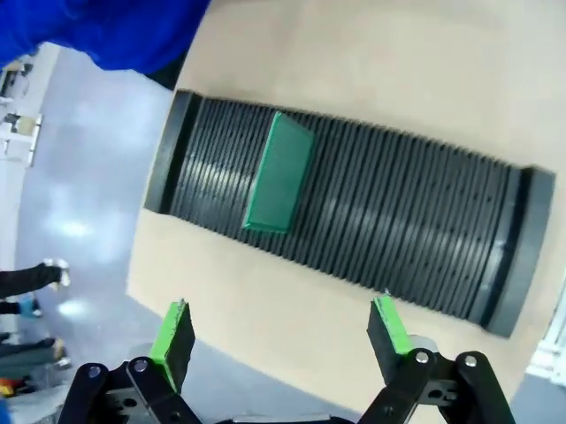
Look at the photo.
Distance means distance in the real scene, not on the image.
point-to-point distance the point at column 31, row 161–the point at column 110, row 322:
1.79 m
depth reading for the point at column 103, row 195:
1.80 m
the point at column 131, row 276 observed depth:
0.50 m
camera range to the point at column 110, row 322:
1.76 m
